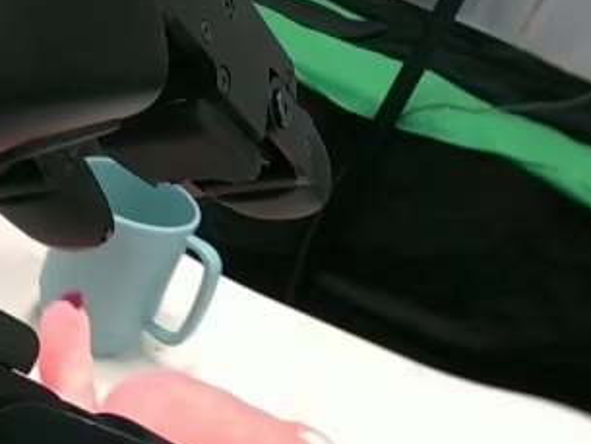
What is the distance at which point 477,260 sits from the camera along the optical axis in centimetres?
87.0

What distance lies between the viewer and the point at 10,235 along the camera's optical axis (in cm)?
50.5

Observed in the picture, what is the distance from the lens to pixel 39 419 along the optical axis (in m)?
0.101

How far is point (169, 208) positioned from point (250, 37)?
319 mm

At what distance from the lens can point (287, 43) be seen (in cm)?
84.1

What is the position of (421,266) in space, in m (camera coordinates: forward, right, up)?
(0.869, 0.135, -0.050)

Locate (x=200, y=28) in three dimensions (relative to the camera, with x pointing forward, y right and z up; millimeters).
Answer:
(128, -16, 32)

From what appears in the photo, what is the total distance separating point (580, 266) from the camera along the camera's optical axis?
34.38 inches

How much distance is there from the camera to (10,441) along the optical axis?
96 mm

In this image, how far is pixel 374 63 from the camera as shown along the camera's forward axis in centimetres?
89.2

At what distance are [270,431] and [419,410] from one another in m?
0.271

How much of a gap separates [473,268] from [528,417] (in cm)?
28.9

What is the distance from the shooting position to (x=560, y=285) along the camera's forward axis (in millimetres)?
876

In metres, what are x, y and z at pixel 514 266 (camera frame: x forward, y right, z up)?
(0.872, 0.233, -0.050)

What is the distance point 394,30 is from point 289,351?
0.595 m

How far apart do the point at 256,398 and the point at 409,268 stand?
428mm

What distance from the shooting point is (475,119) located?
2.970 feet

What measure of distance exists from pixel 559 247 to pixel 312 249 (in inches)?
10.28
